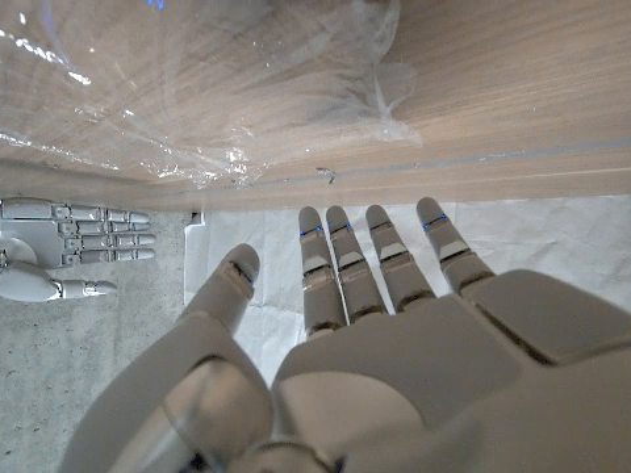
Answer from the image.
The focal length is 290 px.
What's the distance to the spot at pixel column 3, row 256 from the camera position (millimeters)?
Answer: about 361 mm
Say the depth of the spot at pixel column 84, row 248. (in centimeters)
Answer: about 41.6 cm
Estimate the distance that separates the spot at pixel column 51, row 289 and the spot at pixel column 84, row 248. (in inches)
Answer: about 2.4 in
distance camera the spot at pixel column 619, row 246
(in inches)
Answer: about 15.8 in
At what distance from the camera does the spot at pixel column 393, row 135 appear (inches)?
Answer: about 9.7 in
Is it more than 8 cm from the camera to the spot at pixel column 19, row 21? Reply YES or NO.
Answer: YES
